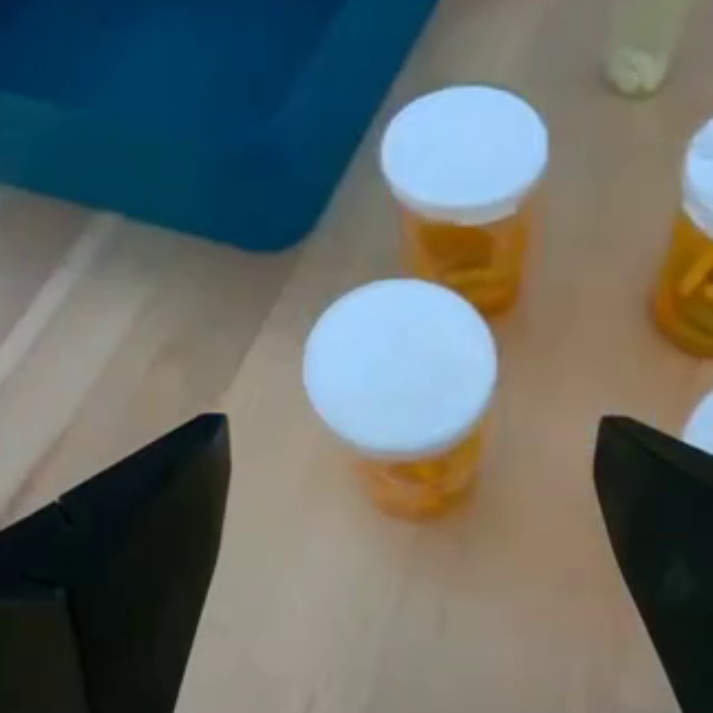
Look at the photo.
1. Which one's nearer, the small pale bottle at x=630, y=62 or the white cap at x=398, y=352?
the white cap
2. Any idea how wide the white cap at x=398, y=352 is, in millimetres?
44 millimeters
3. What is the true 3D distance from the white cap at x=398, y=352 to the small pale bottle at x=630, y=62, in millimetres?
187 millimeters
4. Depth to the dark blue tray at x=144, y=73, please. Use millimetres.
339 millimeters
